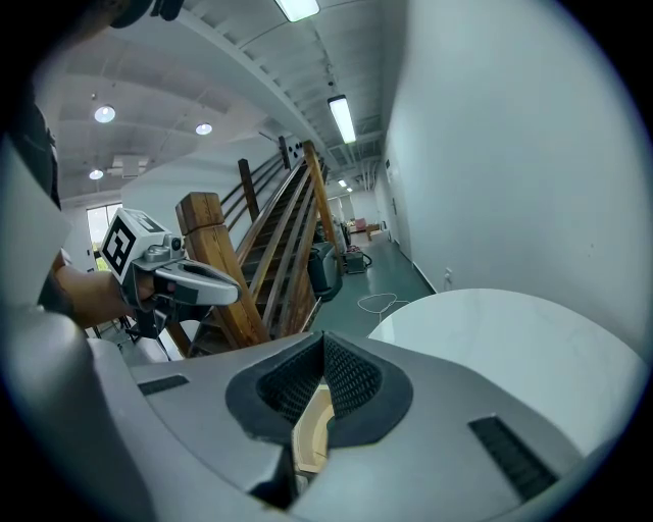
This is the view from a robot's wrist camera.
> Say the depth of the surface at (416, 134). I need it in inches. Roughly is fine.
41 inches.
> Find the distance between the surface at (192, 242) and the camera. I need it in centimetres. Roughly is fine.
53 centimetres.
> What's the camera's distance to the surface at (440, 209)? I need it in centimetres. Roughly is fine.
105 centimetres.
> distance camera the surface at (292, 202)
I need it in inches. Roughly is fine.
56 inches.
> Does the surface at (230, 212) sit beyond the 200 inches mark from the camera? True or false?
False.
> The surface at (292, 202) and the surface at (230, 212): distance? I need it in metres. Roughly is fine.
1.53 metres.
